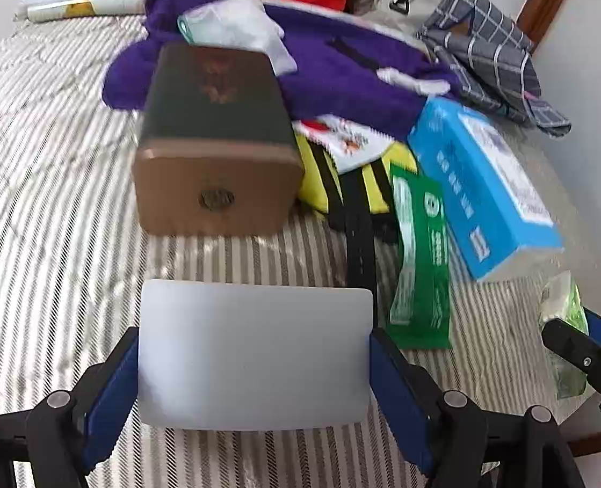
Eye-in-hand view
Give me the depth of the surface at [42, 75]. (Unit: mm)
I'd estimate 220 millimetres.
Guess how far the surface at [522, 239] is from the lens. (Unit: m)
About 0.189 metres.
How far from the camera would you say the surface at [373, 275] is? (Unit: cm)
It's about 19.7 centimetres away.
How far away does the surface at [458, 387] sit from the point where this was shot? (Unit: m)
About 0.186 metres.
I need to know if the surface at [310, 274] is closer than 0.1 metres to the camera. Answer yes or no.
No
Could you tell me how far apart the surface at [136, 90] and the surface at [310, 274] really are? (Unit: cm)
Around 18.8 centimetres.
